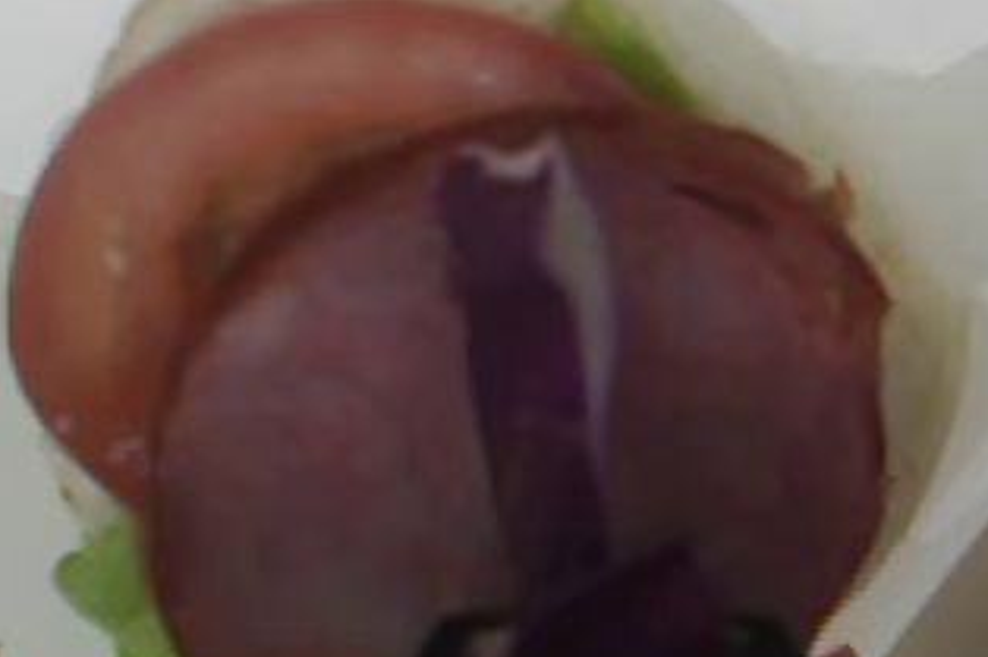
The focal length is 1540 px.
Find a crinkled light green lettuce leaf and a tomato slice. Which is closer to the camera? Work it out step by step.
Crinkled light green lettuce leaf: at (105, 586), depth ≈ 15.3 cm
Tomato slice: at (162, 187), depth ≈ 12.7 cm
Compare the depths: 12.7 < 15.3
Closer to the camera: tomato slice
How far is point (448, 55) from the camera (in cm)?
12.6
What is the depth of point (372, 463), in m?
0.127
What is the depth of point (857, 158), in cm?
15.8
